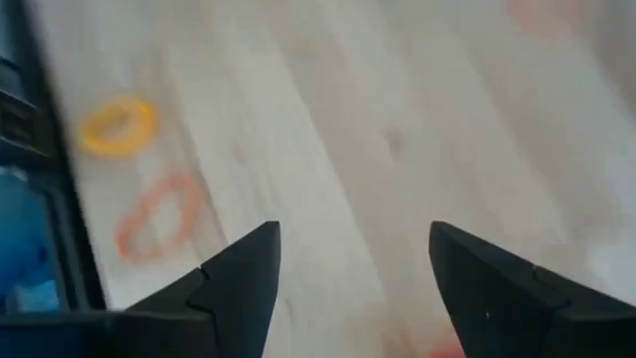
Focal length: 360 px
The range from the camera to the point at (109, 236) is 270 millimeters.
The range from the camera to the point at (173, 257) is 264 millimeters.
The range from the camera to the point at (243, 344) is 73 millimeters.
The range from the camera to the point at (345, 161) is 274 millimeters.
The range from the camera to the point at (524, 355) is 65 millimeters.
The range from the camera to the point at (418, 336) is 243 millimeters.
